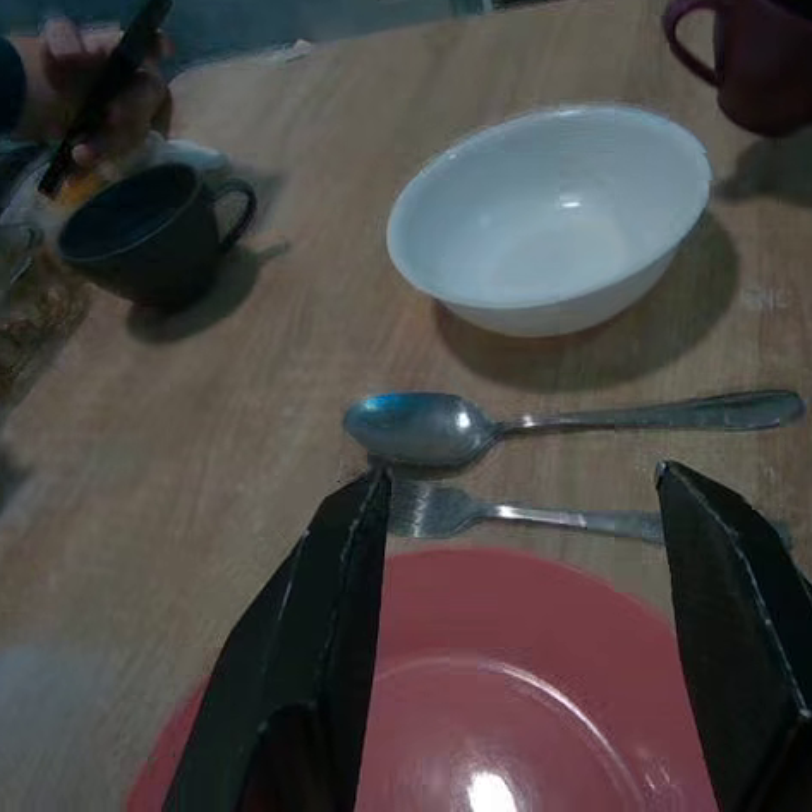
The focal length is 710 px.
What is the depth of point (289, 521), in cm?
31.5
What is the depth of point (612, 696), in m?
0.223
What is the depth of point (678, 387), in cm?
30.5
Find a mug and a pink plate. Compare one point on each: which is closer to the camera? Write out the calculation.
Mug: at (146, 241), depth ≈ 39.0 cm
Pink plate: at (531, 692), depth ≈ 23.1 cm
Compare the depths: 23.1 < 39.0
Closer: pink plate
